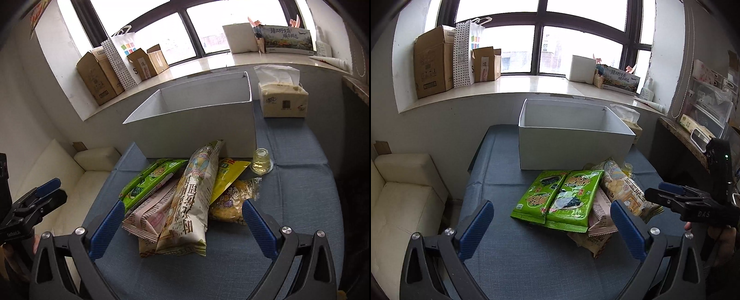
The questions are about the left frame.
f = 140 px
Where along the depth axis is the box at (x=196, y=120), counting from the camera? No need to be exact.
approx. 24cm
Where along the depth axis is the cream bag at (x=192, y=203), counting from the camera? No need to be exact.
approx. 14cm
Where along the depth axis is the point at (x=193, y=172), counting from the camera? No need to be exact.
approx. 18cm
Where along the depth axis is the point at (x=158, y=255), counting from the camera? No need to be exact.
approx. 19cm
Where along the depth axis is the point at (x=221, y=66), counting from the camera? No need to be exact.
approx. 39cm
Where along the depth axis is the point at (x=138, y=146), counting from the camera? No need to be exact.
approx. 36cm
